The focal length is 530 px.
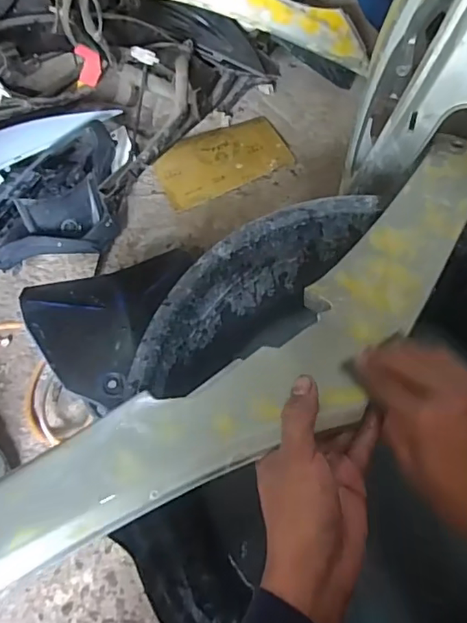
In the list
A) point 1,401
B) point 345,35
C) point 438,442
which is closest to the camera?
point 438,442

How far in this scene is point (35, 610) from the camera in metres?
0.668

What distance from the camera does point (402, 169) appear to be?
649mm

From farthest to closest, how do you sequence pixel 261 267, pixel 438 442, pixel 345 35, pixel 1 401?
1. pixel 345 35
2. pixel 1 401
3. pixel 261 267
4. pixel 438 442

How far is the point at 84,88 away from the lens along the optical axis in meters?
0.629

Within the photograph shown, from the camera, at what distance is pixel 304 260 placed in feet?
2.088

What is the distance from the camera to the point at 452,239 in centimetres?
50.6

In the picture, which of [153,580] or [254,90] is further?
[254,90]

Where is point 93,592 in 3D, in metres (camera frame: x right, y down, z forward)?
(-0.153, 0.303, 0.665)

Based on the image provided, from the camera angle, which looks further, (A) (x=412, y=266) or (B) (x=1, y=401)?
(B) (x=1, y=401)

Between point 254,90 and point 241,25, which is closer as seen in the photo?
point 241,25

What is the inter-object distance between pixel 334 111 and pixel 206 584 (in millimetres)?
764

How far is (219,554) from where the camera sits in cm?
55.4

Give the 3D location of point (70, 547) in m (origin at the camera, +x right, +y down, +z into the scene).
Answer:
(-0.090, 0.129, 0.334)

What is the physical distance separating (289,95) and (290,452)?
0.791 meters

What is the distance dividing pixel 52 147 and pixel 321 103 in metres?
0.493

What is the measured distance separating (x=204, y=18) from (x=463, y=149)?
0.511 m

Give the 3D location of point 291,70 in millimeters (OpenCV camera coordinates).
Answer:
(115, -482, 987)

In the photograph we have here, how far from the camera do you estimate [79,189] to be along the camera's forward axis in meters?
0.845

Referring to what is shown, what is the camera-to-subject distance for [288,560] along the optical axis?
1.058ft

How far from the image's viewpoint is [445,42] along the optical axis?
0.526m

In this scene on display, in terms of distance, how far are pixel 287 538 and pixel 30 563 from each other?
0.472ft

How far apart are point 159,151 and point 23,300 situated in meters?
0.265
